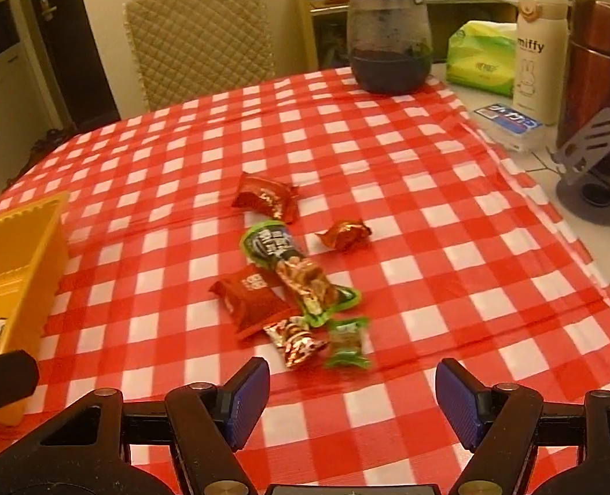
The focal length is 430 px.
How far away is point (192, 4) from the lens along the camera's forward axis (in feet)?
3.608

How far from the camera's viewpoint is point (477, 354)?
0.884 feet

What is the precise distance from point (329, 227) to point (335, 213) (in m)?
0.019

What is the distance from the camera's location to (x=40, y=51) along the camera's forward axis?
8.394ft

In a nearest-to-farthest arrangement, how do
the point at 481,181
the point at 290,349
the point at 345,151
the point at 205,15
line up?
the point at 290,349 → the point at 481,181 → the point at 345,151 → the point at 205,15

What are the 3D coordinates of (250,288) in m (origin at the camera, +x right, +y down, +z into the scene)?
(-0.041, 0.030, 0.324)

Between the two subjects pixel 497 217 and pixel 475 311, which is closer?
pixel 475 311

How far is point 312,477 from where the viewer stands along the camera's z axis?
22.9 cm

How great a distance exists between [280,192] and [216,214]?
0.244 ft

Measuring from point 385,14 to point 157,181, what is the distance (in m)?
0.379

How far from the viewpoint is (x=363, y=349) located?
0.291 m

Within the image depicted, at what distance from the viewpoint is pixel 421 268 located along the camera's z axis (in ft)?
1.114

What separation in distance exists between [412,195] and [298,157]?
15.8 cm

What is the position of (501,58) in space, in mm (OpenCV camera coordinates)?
(281, -284, 546)

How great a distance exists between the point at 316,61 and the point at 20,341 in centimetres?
103.4

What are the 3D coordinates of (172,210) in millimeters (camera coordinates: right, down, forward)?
(-147, -41, 462)

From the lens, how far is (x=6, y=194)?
61.4 centimetres

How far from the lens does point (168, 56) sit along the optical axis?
1.171 metres

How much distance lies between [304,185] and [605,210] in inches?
12.29

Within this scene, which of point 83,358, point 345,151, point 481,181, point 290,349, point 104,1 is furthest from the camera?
point 104,1

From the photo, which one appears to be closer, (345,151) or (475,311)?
(475,311)

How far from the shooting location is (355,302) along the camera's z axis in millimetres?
313

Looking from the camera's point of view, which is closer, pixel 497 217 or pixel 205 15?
pixel 497 217
